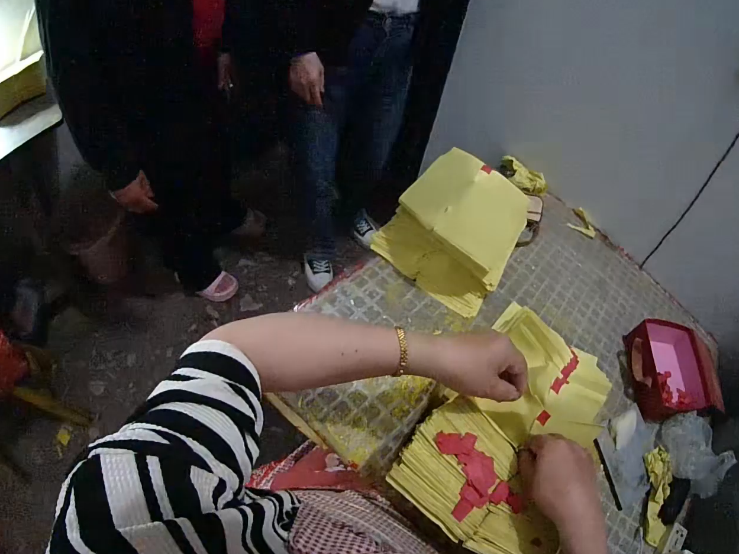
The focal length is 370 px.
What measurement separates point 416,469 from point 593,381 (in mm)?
289

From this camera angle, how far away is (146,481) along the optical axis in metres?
0.15

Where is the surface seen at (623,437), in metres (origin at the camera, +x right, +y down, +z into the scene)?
(0.420, 0.273, 0.455)

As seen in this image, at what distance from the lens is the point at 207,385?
235 mm

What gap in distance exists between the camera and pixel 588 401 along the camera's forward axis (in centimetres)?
39.7

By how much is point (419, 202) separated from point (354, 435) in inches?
13.99

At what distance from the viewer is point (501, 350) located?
32.4 centimetres

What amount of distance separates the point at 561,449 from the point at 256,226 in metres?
1.17

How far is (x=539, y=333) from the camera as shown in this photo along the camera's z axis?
0.46m

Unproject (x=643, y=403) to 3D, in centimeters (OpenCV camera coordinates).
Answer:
(49.8, 23.7, 50.1)

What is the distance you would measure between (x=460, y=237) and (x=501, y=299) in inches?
6.69

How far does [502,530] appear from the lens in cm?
28.3

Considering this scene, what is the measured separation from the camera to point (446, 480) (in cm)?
31.3

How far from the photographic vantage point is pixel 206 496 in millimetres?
172

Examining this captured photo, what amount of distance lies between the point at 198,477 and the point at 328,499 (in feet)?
0.79

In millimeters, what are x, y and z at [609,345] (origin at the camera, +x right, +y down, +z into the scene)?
(457, 135, 581)

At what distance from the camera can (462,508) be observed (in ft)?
0.97
